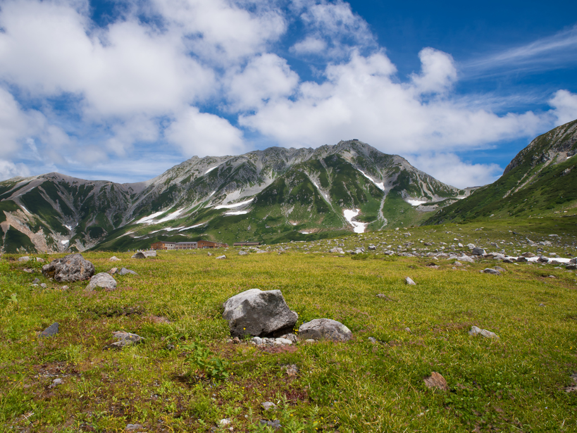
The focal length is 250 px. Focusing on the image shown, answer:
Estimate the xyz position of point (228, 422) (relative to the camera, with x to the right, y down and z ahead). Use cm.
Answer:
(-130, 439, 532)

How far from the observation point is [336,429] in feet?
17.8

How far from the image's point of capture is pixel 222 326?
32.1 feet

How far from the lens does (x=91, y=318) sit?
32.1 feet

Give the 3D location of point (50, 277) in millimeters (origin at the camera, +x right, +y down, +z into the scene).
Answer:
(-14185, 3692, 14360)

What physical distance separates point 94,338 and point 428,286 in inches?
755

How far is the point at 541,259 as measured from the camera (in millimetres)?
29459

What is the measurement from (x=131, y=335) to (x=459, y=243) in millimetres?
43413

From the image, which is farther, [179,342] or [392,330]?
[392,330]

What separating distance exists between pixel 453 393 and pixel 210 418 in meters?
6.50

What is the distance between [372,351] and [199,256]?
91.4ft

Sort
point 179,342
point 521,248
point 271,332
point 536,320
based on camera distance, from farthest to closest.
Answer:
point 521,248 > point 536,320 > point 271,332 > point 179,342

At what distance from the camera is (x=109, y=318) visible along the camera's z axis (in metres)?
9.94

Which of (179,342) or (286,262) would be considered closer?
(179,342)

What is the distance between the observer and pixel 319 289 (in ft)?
52.6

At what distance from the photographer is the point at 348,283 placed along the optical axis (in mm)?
17892

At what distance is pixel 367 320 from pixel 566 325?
29.4 ft

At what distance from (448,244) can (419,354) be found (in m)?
36.4

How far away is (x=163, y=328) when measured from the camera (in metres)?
9.16

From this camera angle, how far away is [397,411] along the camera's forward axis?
593cm

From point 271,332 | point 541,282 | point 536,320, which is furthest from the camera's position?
point 541,282

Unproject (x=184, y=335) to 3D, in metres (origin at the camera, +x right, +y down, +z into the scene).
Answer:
(-3.79, 4.33, 9.00)

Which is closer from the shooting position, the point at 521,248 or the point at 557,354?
the point at 557,354
